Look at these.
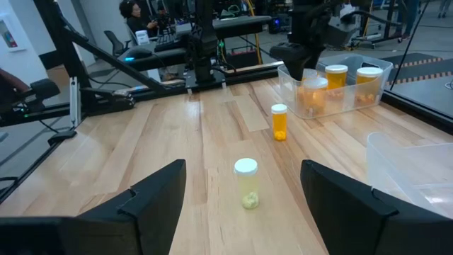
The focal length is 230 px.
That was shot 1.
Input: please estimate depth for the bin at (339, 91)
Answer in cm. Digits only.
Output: 44.6
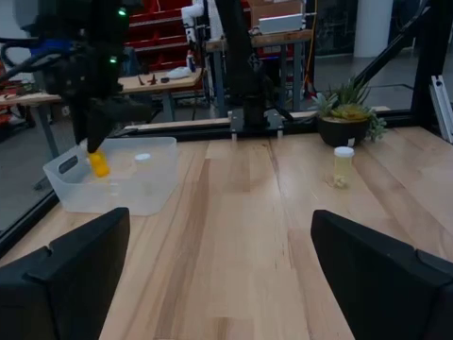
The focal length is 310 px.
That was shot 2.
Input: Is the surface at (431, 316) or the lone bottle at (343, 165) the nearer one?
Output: surface at (431, 316)
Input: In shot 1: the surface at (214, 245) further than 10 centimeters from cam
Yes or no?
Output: Yes.
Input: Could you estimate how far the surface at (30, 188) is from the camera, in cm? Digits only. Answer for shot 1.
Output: 39.7
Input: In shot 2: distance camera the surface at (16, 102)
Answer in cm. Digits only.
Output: 224.1
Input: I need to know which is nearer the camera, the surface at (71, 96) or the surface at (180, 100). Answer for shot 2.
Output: surface at (71, 96)
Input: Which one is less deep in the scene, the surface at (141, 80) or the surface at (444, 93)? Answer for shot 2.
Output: surface at (444, 93)
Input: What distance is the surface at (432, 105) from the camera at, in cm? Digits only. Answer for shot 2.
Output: 68.6
